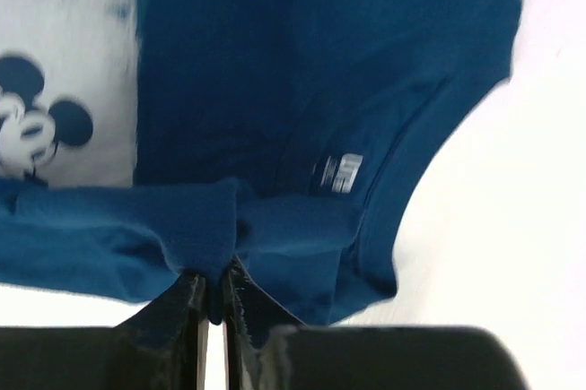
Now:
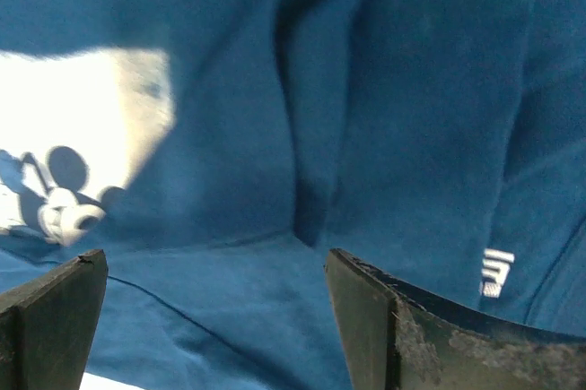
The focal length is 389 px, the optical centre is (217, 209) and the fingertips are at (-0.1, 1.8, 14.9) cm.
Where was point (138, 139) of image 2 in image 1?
[100, 55]
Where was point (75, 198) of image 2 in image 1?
[23, 106]
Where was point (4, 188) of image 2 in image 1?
out of view
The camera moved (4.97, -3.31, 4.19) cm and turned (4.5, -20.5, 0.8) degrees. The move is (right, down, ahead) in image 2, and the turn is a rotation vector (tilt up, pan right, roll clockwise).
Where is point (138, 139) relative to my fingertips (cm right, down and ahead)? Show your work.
In image 1: (100, 55)
Lens distortion: small
Without the rotation = (100, 55) rotated by (-4.5, 20.5, -0.8) degrees = (242, 96)
Parallax in x = 242 - 138 = 104 px
Pixels from centre = 242 - 217 = 25 px
Depth = (focal length × move right - pixels from centre × move ahead) / parallax = (389 × 4.97 - 25 × 4.19) / 104 = (1933.33 - 104.75) / 104 = 1828.58 / 104 = 17.6 cm
Right of the camera = (x - centre x) × depth / focal length = (138 - 217) × 17.6 / 389 = -3.6 cm
Down from the camera = (y - centre y) × depth / focal length = (139 - 209) × 17.6 / 389 = -3.2 cm
Offset = (right, down, depth) - fingertips = (-3.6, -3.2, 17.6) - (-0.1, 1.8, 14.9) = (-3.5, -5.0, 2.7) cm
Between the fingers? no
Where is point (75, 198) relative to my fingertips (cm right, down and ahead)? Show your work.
In image 1: (23, 106)
Lens distortion: small
Without the rotation = (23, 106) rotated by (-4.5, 20.5, -0.8) degrees = (177, 148)
Parallax in x = 177 - 75 = 102 px
Pixels from centre = 177 - 217 = -40 px
Depth = (focal length × move right - pixels from centre × move ahead) / parallax = (389 × 4.97 - (-40) × 4.19) / 102 = (1933.33 - (-167.6)) / 102 = 2100.93 / 102 = 20.6 cm
Right of the camera = (x - centre x) × depth / focal length = (75 - 217) × 20.6 / 389 = -7.5 cm
Down from the camera = (y - centre y) × depth / focal length = (198 - 209) × 20.6 / 389 = -0.6 cm
Offset = (right, down, depth) - fingertips = (-7.5, -0.6, 20.6) - (-0.1, 1.8, 14.9) = (-7.4, -2.4, 5.7) cm
Between the fingers? no
